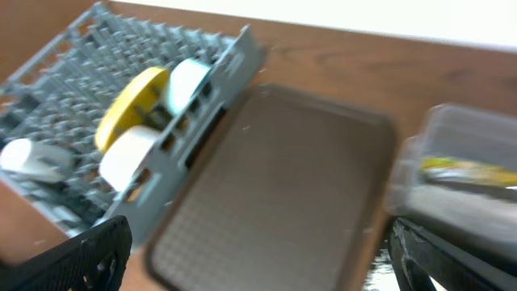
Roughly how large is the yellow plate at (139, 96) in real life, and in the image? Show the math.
Physical span: about 16.4 cm
Edges: (99, 149), (162, 67)
Span in the image = sqrt((162 - 99)^2 + (149 - 67)^2) = 103 px
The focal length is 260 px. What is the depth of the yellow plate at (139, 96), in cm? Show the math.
Distance = focal length * physical span / span in the image = 260 * 16.4 / 103 = 41.4 cm
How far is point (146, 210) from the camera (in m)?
0.426
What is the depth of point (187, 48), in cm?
61.2
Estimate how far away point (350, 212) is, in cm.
39.2
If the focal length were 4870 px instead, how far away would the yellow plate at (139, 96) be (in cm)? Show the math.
Distance = focal length * physical span / span in the image = 4870 * 16.4 / 103 = 775.4 cm
